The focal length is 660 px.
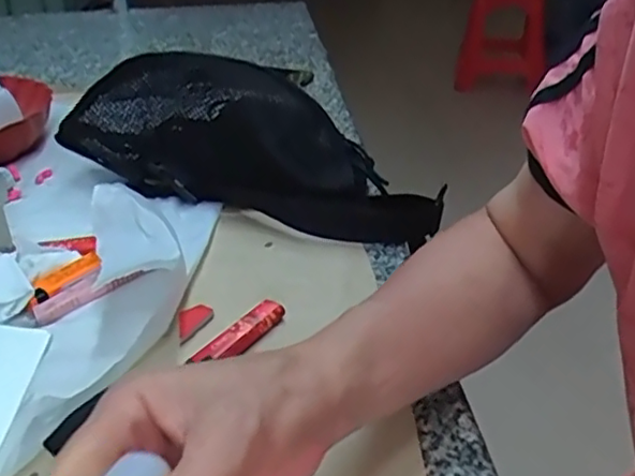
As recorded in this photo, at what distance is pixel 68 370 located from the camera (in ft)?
1.298

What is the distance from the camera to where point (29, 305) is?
17.30 inches

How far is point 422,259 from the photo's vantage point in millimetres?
379

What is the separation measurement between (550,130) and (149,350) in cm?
26.3

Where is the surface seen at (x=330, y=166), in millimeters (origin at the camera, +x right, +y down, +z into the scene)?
(12, -62, 577)

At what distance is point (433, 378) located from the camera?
0.329 m

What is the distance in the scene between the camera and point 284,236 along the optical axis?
53.4cm

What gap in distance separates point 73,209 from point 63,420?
288mm

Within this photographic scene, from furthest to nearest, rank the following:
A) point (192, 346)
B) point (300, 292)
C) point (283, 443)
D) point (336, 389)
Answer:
point (300, 292), point (192, 346), point (336, 389), point (283, 443)

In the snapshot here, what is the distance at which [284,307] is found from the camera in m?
0.440

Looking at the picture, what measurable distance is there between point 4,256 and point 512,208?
1.133ft

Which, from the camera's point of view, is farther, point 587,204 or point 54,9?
point 54,9

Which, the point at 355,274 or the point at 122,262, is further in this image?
the point at 355,274

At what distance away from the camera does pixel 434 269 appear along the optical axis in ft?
1.198

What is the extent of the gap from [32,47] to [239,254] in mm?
687

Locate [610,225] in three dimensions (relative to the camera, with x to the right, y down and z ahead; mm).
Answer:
(132, -6, 297)

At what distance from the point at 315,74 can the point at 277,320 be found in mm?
561

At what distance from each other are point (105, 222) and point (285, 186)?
16.7 centimetres

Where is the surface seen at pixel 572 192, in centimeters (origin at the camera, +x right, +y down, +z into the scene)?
(12.2, -2.2, 31.7)

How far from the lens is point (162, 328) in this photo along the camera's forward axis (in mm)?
415

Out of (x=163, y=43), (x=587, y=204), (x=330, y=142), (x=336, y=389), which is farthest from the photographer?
(x=163, y=43)

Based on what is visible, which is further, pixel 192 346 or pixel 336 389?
pixel 192 346

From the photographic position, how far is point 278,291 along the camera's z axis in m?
0.459
